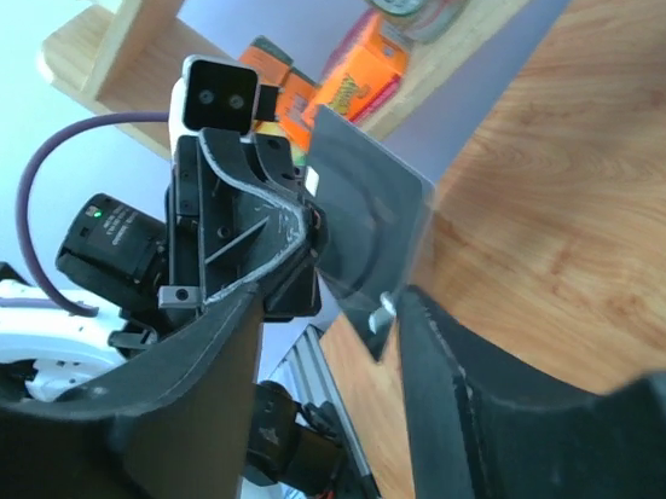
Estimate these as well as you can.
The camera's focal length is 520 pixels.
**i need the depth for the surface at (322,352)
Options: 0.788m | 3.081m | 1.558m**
0.788m

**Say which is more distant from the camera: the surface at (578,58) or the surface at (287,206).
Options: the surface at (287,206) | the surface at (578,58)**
the surface at (578,58)

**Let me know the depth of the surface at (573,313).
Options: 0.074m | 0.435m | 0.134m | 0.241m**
0.435m

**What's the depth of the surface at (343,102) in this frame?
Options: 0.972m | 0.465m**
0.465m

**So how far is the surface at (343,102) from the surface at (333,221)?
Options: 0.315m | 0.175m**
0.315m

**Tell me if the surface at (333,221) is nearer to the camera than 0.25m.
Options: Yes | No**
Yes

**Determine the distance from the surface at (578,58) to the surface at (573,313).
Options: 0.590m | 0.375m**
0.375m

